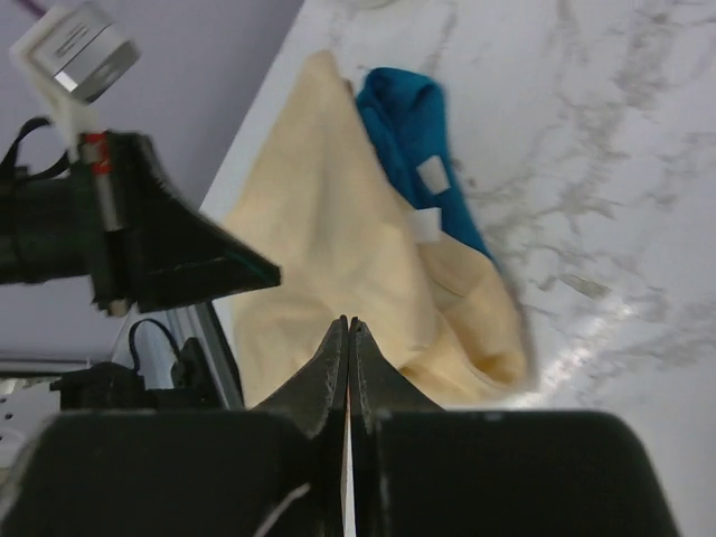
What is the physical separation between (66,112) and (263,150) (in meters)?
0.182

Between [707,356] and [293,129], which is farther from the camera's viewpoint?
[293,129]

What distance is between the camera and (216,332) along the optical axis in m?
0.526

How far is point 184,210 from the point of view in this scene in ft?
0.822

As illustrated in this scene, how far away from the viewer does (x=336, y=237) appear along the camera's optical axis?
31.7cm

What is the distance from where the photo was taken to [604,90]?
0.832ft

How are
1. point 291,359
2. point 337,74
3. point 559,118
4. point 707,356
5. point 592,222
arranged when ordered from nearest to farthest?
point 707,356
point 592,222
point 559,118
point 337,74
point 291,359

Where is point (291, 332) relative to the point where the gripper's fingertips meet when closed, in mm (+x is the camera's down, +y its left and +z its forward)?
(30, 50, 204)

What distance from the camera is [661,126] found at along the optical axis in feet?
0.752

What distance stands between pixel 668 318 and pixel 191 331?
0.506m

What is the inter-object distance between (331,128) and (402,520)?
30.1cm

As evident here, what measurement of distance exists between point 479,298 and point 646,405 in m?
0.100

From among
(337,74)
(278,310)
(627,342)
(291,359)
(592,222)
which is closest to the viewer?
(627,342)

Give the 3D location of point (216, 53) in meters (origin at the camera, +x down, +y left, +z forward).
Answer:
(-0.281, 0.181, 0.563)

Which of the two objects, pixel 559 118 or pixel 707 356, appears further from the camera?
pixel 559 118

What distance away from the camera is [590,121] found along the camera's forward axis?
0.840 ft

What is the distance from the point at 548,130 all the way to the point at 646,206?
78 millimetres

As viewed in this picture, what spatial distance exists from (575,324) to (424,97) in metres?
0.209

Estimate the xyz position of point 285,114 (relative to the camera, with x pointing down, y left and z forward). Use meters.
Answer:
(-0.127, 0.057, 0.357)

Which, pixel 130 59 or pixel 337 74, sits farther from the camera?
pixel 337 74

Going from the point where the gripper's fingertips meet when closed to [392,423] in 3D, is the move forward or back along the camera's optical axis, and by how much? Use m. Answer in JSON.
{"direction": "back", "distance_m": 0.115}

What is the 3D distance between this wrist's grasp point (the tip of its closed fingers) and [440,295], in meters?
0.144

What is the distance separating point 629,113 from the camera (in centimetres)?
24.2

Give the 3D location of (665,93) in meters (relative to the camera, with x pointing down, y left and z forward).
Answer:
(-0.094, -0.165, 0.231)

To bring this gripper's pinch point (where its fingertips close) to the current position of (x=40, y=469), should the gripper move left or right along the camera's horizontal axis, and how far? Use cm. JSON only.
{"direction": "left", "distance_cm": 2.1}

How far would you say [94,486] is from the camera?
0.100 feet

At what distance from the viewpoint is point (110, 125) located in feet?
1.814
